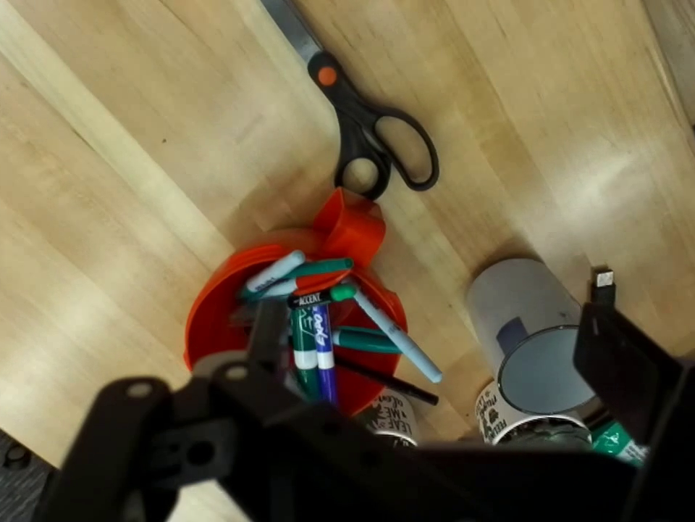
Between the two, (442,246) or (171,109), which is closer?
(171,109)

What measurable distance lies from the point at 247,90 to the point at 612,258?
0.976 ft

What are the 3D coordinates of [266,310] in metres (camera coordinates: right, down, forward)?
(-0.022, 0.014, 0.146)

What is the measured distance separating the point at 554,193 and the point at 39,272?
38.9 centimetres

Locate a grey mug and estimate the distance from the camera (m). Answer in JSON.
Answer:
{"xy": [517, 304], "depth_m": 0.351}

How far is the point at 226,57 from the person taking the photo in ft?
1.082

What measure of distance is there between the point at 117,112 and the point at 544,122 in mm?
282

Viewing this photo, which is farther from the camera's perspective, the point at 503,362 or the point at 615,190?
the point at 615,190

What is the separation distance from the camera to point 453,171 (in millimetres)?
372

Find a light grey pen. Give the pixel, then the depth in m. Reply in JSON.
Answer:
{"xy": [401, 340], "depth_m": 0.322}

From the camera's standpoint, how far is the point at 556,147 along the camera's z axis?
366 mm

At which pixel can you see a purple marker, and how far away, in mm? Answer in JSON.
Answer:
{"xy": [323, 348], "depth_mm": 355}

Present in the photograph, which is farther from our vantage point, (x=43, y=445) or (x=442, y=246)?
(x=43, y=445)

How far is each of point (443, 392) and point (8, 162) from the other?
38.5 centimetres

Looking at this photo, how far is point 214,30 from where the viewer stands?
1.057 feet

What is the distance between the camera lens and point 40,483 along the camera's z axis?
190.5 cm

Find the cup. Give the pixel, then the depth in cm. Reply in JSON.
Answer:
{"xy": [200, 319], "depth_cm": 34.6}

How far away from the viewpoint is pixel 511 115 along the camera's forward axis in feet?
1.163

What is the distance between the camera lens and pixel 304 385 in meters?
0.362

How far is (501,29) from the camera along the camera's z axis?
0.328m

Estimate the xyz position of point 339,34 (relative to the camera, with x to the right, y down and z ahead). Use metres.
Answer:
(-0.005, -0.139, 0.326)
